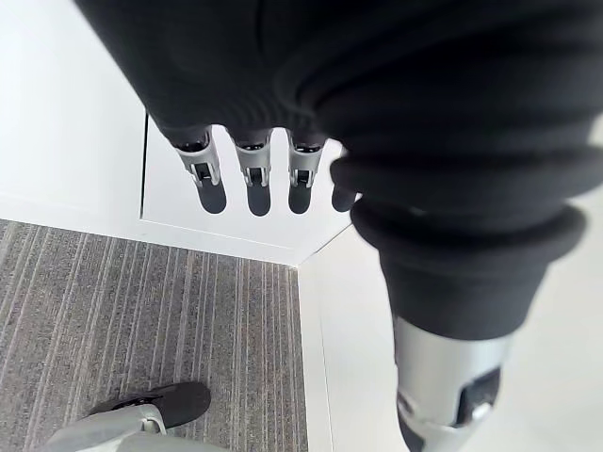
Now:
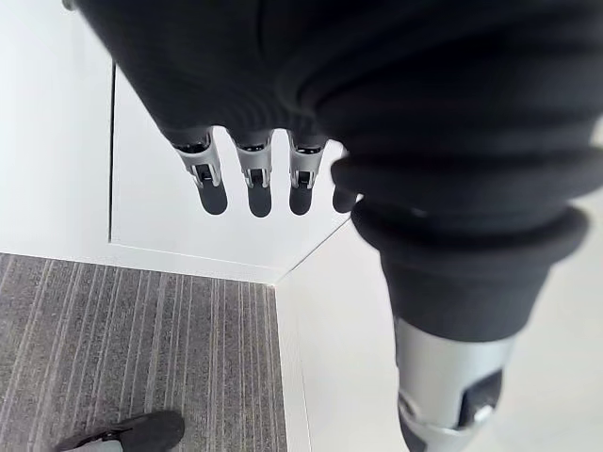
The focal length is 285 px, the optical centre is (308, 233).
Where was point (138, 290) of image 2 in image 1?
[166, 266]
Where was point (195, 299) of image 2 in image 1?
[220, 278]
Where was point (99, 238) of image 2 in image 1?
[131, 214]
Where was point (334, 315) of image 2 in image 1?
[357, 300]
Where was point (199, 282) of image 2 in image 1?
[224, 261]
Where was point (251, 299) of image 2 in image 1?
[274, 280]
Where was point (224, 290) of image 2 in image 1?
[248, 270]
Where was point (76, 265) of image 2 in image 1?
[109, 239]
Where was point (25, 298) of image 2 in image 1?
[62, 269]
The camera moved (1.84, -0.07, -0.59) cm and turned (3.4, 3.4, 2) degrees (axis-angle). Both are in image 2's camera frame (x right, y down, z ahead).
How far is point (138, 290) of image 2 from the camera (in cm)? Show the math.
In image 1: (166, 266)
Lens distortion: small
Corrected for the turn = (166, 266) rotated by (-3.4, -3.4, -2) degrees = (144, 290)
Shift in x = 144 - 138 = 6 px, too small to triangulate
Depth: about 59.6 cm
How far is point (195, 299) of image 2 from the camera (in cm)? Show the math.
In image 1: (220, 278)
Lens distortion: small
Corrected for the turn = (220, 278) rotated by (-3.4, -3.4, -2) degrees = (202, 300)
Shift in x = 202 - 195 = 7 px, too small to triangulate
Depth: about 64.2 cm
